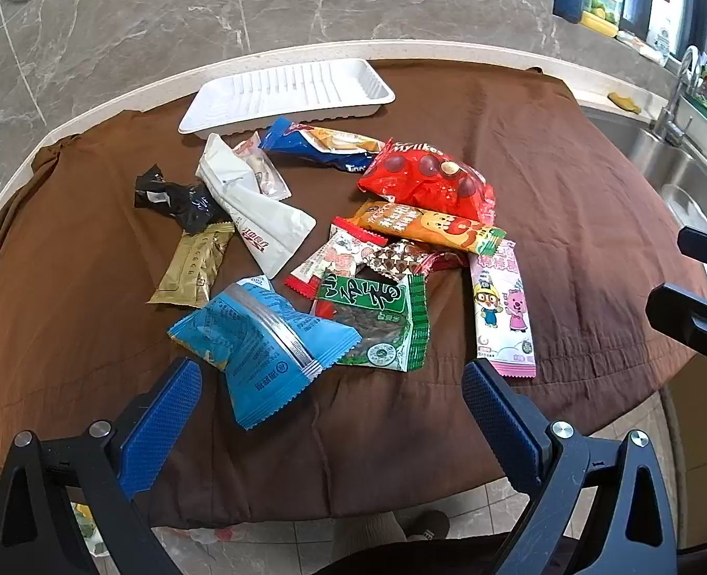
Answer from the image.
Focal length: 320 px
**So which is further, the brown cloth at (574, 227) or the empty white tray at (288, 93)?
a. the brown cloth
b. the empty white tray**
b. the empty white tray

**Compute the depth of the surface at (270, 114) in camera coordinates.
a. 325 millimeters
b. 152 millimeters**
a. 325 millimeters

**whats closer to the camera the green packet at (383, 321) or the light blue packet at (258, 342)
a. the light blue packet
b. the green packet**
a. the light blue packet

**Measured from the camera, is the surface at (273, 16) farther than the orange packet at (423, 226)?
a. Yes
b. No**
a. Yes

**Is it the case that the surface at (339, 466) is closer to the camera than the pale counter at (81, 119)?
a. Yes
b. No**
a. Yes

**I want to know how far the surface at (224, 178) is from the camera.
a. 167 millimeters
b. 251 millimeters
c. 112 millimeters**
b. 251 millimeters

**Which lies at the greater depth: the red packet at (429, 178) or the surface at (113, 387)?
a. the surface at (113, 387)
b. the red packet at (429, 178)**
b. the red packet at (429, 178)

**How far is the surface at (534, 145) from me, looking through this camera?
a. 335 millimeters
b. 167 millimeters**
a. 335 millimeters

